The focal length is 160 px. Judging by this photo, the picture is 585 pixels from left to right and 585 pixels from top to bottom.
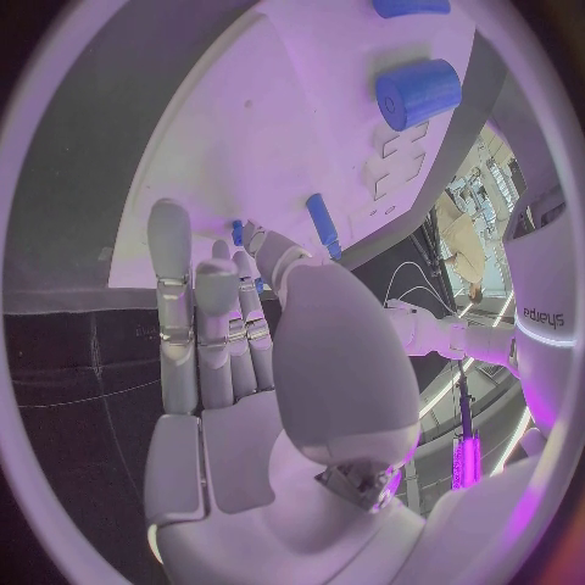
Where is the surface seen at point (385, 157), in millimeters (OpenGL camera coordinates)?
(93, 100, -118)

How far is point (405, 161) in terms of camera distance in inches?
4.86

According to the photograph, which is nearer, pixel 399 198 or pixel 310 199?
pixel 310 199

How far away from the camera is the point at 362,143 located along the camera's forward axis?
0.369ft

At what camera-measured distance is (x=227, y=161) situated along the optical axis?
0.089 m

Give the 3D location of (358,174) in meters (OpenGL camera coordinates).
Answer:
(0.078, 0.100, -0.150)

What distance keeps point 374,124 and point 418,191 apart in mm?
245

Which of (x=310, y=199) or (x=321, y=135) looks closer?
(x=321, y=135)

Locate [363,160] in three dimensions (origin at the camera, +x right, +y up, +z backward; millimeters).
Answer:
(77, 104, -133)

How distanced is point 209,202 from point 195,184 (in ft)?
0.063

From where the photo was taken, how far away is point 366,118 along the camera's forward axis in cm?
9.0

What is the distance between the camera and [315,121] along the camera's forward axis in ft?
0.281

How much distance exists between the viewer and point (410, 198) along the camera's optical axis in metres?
0.251

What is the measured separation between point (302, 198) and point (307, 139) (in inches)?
2.31

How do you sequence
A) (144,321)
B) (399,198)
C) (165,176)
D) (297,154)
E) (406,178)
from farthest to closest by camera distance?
(144,321) → (399,198) → (406,178) → (297,154) → (165,176)

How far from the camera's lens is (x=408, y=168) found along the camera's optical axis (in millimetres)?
133

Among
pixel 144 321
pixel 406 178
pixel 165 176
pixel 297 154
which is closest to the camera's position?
pixel 165 176

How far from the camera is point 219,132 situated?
7.1 cm

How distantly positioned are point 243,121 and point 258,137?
0.014m

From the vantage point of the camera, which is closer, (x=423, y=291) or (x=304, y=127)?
(x=304, y=127)

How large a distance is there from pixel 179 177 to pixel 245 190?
0.168 feet

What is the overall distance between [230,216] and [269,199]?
3.7 cm

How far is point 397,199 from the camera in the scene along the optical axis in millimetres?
233
